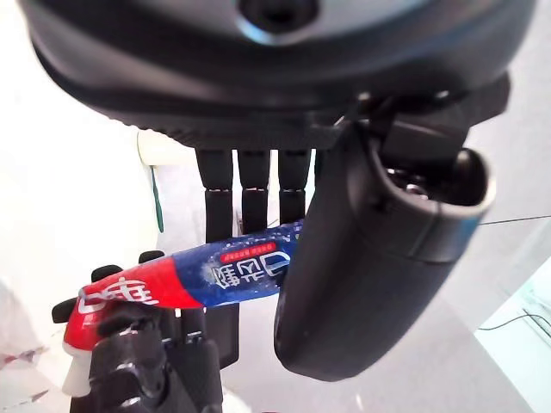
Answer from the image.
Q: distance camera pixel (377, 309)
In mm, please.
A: 64 mm
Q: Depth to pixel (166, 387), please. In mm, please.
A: 116 mm
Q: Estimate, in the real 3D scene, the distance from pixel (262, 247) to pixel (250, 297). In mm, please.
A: 23 mm
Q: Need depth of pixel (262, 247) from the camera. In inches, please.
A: 4.4 in
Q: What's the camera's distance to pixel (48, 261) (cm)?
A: 22.3 cm
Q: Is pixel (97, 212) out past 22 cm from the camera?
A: yes
